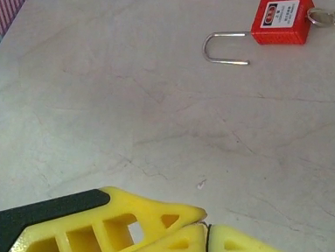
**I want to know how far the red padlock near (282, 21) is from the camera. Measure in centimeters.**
Approx. 28.1cm

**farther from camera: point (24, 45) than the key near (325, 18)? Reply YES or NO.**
YES

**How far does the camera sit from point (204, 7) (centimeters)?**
Approx. 37.1cm

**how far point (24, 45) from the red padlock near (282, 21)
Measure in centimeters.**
Approx. 45.0cm

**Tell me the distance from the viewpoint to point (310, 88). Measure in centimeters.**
Approx. 26.7cm

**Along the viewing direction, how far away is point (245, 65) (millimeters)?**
Approx. 313mm

